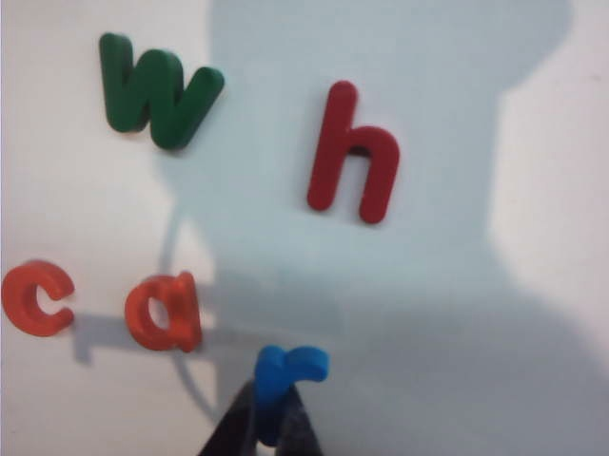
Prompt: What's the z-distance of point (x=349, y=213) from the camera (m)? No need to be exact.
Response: 0.11 m

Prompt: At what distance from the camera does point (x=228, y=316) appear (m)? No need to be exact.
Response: 0.13 m

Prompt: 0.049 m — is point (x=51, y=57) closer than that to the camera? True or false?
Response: False

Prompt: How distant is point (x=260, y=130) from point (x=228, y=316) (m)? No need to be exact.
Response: 0.06 m

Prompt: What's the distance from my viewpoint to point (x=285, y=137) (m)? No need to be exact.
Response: 0.11 m

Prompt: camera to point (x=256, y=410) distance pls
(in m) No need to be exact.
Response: 0.10 m

